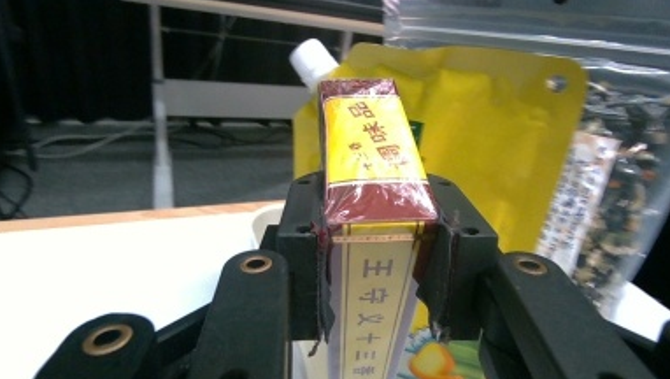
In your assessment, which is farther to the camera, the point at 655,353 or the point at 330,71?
the point at 330,71

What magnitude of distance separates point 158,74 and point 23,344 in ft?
4.55

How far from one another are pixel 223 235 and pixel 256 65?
60.61 inches

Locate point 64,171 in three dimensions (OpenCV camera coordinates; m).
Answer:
(-1.093, -0.074, 1.527)

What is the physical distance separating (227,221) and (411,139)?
0.32 meters

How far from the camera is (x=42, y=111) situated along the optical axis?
1716mm

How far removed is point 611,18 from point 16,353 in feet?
1.27

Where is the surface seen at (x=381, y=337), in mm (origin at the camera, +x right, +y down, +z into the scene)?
(13, 41, 103)

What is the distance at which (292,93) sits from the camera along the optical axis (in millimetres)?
1706

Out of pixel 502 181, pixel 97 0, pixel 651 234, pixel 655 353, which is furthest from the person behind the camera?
pixel 97 0

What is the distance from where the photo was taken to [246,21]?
1631 millimetres

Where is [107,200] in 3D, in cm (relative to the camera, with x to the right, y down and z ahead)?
(-84.6, 4.3, 141.1)

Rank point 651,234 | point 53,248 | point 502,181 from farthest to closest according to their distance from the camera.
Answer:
point 53,248 → point 651,234 → point 502,181

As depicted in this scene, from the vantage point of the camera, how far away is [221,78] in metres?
1.74

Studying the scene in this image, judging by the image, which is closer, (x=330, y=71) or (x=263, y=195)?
(x=330, y=71)

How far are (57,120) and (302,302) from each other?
214.1 centimetres

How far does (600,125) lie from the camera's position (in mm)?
205

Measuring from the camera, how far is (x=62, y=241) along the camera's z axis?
32.1 cm

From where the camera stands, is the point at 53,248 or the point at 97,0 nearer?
the point at 53,248

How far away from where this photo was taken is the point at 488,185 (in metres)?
0.16

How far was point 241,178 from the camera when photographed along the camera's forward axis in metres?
1.73

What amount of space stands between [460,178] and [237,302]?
0.13m

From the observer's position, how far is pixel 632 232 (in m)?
0.21
